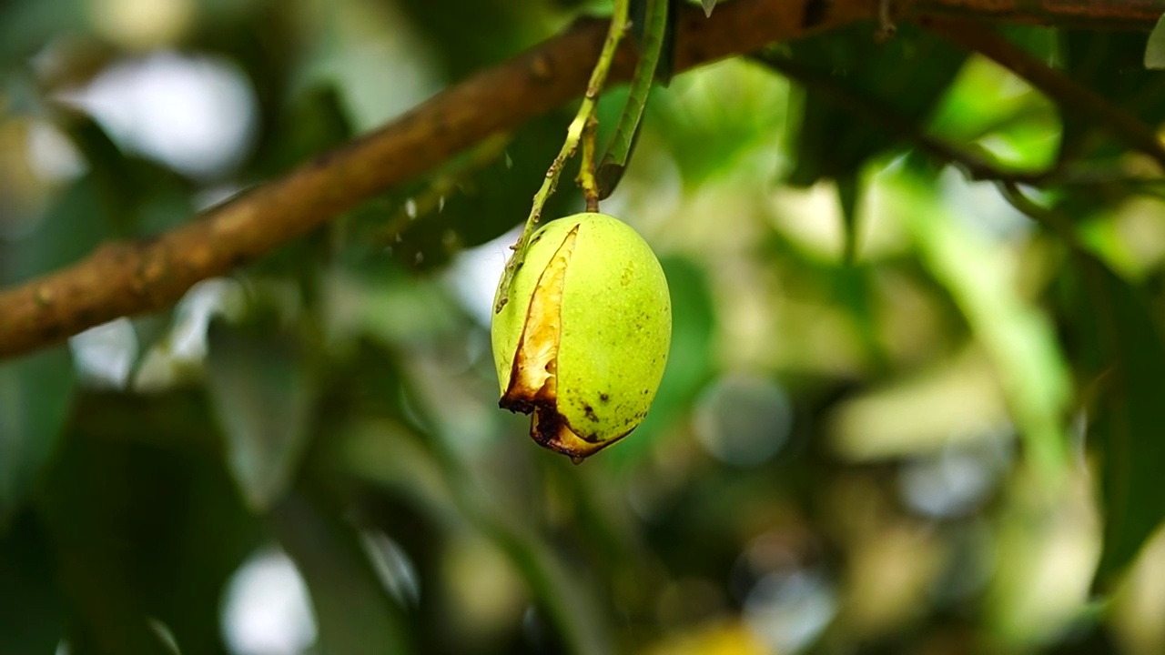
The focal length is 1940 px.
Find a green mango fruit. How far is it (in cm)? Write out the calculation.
Position in the image: (582, 335)
Edge pixels: (571, 458), (597, 214)
Span in the image = √((597 - 571)² + (458 - 214)²) = 245 px
Actual span ≈ 7.7 cm
Distance from the camera = focal length · actual span / span in the image = 1940 · 7.7 / 245 = 61.0 cm
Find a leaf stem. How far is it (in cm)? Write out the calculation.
Position in the image: (589, 166)
Edge pixels: (590, 118), (590, 210)
Span in the image = 210 - 118 = 92 px
Actual span ≈ 3.1 cm
Distance from the camera = focal length · actual span / span in the image = 1940 · 3.1 / 92 = 65.4 cm
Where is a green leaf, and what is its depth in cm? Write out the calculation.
Position in the image: (260, 408)
Edge pixels: (248, 328), (274, 501)
Span in the image = √((274 - 248)² + (501 - 328)²) = 175 px
Actual span ≈ 8.9 cm
Distance from the camera = focal length · actual span / span in the image = 1940 · 8.9 / 175 = 98.7 cm
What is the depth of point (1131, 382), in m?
0.925
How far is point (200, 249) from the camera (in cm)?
83.6
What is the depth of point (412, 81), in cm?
138.1
